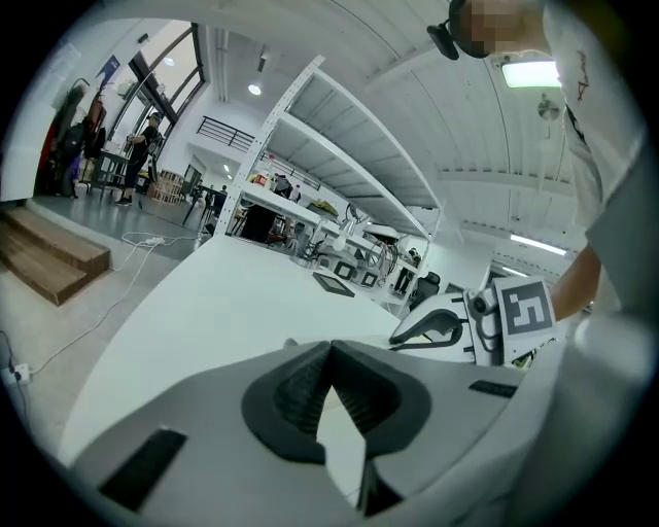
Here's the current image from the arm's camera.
Determine whether the spot at (246, 168) is positioned at a distance of less than 0.3 metres from the camera. Answer yes or no.
No

How long would a straight line from the spot at (354, 274) to the spot at (457, 227) be? A rough figure will do.
Approximately 4.0 metres

the spot at (246, 283) further from lens than the spot at (445, 163)
Answer yes or no.
No

If I'm looking through this camera, how far away is the spot at (442, 159)? A rough figure will do.
Approximately 1.9 metres

